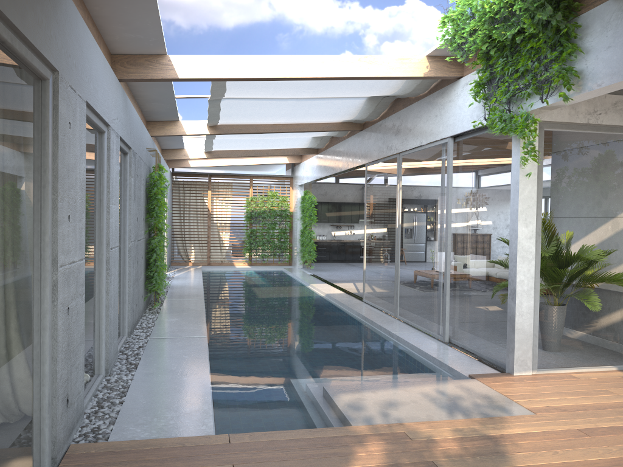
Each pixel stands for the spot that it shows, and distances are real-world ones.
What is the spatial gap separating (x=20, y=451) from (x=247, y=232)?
15.5m

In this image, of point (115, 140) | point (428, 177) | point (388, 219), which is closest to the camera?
point (115, 140)

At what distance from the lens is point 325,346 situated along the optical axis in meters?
7.10

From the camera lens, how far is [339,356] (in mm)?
6638

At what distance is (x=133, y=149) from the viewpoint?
7212mm

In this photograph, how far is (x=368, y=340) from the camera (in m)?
7.51

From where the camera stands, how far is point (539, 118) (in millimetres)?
5120

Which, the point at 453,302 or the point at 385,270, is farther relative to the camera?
the point at 385,270

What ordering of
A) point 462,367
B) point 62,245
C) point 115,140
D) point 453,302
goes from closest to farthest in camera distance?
point 62,245 < point 115,140 < point 462,367 < point 453,302

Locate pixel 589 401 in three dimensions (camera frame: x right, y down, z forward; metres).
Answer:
(2.49, 1.50, 4.82)

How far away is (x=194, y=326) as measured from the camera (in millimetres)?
7876

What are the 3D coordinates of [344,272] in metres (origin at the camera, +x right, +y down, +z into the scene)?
(1.02, 1.21, 16.60)

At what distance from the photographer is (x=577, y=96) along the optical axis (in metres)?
4.74

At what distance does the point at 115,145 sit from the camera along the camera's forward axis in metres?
5.63

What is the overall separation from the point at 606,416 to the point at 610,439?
0.55 m

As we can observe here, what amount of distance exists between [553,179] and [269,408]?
3.73m

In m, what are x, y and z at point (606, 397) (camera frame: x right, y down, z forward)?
(2.70, 1.50, 4.95)

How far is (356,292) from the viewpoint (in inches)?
474

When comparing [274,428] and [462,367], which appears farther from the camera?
[462,367]

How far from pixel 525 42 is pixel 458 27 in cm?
86

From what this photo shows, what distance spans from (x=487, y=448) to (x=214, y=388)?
2.66 metres

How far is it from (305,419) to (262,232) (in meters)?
14.1
